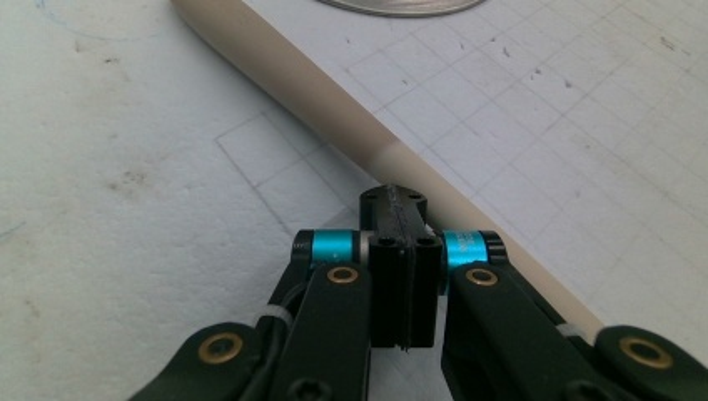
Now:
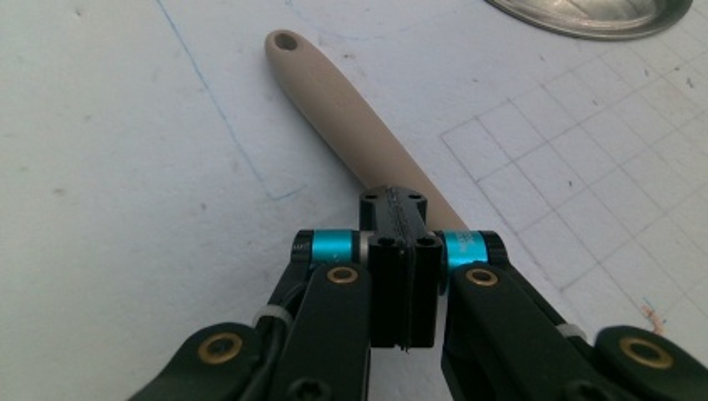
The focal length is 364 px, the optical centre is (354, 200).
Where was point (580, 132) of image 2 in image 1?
[386, 115]
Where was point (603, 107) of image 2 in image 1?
[414, 86]
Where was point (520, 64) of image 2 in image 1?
[322, 49]
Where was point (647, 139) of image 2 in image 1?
[460, 114]
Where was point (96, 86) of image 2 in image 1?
out of view
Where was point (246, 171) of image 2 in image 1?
out of view
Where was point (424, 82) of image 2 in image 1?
[204, 81]
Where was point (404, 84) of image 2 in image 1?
[179, 85]
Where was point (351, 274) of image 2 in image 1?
on the gripper
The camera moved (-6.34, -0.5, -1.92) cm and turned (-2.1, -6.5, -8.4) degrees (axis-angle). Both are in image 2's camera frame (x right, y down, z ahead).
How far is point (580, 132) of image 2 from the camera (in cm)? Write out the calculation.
In image 1: (386, 115)
Lens distortion: small
With the camera's turn undone = (386, 115) rotated by (2.1, 6.5, 8.4) degrees = (442, 108)
Shift in x = 442 - 580 = -138 px
Pixels from centre = 442 - 354 = 88 px
Depth = (focal length * move right - pixels from centre * move ahead) / shift = (364 * (-6.34) - 88 * (-1.92)) / (-138) = (-2307.76 - (-168.96)) / (-138) = -2138.8 / (-138) = 15.5 cm
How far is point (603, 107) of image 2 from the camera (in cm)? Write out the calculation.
In image 1: (414, 86)
Lens distortion: small
With the camera's turn undone = (414, 86) rotated by (2.1, 6.5, 8.4) degrees = (476, 81)
Shift in x = 476 - 603 = -127 px
Pixels from centre = 476 - 354 = 122 px
Depth = (focal length * move right - pixels from centre * move ahead) / shift = (364 * (-6.34) - 122 * (-1.92)) / (-127) = (-2307.76 - (-234.24)) / (-127) = -2073.52 / (-127) = 16.3 cm
